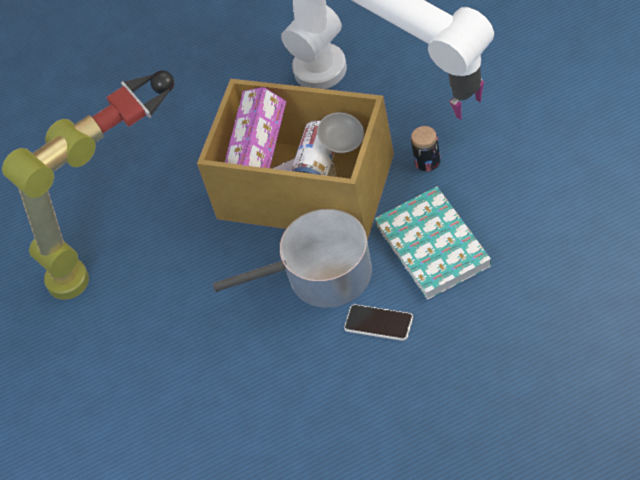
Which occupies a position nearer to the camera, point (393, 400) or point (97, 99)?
point (393, 400)

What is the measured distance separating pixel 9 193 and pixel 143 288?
1.616 feet

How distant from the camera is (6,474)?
3.326 metres

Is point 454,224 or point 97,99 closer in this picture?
point 454,224

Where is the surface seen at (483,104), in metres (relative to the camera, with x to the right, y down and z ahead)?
(0.405, -0.336, 3.722)

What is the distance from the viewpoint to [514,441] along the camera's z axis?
3.181 metres

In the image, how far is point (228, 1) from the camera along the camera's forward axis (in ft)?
13.338

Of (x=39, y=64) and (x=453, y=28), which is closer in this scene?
(x=453, y=28)

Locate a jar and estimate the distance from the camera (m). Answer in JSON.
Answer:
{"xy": [425, 148], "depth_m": 3.556}

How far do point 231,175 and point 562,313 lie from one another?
2.678 feet

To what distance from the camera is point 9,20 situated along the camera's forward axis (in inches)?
163.57

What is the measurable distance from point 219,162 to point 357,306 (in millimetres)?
459

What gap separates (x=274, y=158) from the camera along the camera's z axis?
372.2cm

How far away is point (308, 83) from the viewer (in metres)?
3.816

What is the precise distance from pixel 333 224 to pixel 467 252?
1.050 feet

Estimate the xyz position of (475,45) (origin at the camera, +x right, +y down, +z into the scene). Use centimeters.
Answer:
(34.6, -43.3, 334.6)

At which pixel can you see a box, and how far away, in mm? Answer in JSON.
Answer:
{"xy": [256, 128], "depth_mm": 3476}

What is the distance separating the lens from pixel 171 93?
12.809ft

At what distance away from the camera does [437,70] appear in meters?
3.809
